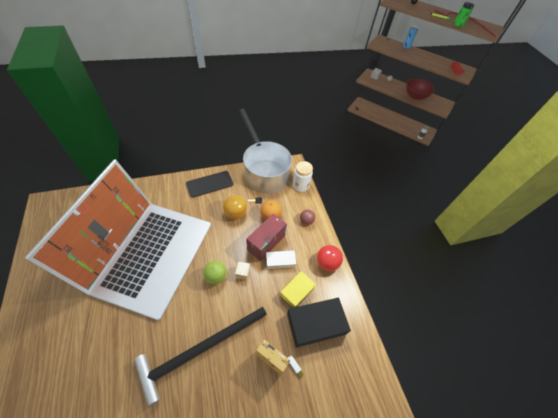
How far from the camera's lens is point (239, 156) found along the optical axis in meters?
2.08

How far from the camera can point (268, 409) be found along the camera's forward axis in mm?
693

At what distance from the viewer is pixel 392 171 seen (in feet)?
6.87

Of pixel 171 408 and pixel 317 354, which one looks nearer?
pixel 171 408

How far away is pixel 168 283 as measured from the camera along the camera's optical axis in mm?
834

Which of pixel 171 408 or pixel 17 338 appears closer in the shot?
pixel 171 408

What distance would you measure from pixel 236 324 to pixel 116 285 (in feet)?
1.17

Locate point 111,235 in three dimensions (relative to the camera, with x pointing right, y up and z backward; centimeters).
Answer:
(-48.5, -7.8, -84.8)

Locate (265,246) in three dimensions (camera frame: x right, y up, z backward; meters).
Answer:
(-0.040, -0.111, -0.858)

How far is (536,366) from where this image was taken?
1422 millimetres

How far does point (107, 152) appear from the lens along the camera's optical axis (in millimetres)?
1783

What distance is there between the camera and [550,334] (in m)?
1.51

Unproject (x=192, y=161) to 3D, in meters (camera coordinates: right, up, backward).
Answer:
(-0.594, 0.329, -2.022)

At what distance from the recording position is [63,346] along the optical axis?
2.423 ft

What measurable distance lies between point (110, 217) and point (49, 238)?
0.537 ft

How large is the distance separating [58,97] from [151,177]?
31.41 inches

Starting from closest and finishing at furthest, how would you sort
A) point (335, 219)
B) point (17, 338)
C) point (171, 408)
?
point (171, 408) → point (17, 338) → point (335, 219)

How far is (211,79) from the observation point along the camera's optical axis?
2.58m

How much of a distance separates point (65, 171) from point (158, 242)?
145.7 centimetres

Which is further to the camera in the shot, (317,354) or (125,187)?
(125,187)

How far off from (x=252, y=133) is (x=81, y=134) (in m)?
1.10

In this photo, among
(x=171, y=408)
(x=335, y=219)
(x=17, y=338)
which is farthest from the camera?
(x=335, y=219)

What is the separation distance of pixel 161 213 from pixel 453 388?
4.871ft
